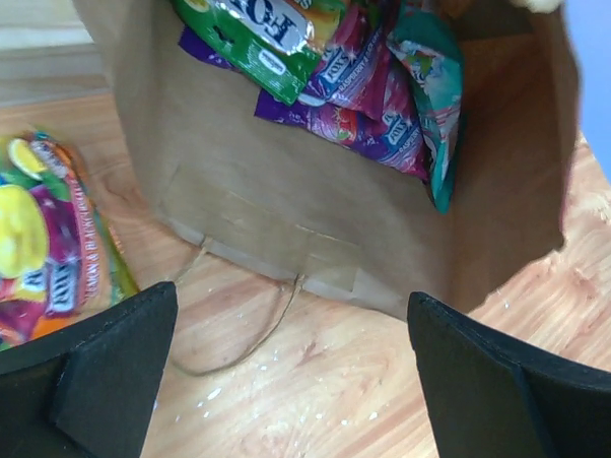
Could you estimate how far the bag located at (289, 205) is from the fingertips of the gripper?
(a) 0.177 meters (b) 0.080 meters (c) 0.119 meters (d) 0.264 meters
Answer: a
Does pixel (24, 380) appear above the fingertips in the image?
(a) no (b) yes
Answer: a
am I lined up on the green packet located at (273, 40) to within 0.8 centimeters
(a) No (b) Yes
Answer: a
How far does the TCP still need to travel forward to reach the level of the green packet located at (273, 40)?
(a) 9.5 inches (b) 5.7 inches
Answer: a
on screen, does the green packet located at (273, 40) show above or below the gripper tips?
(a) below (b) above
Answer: b
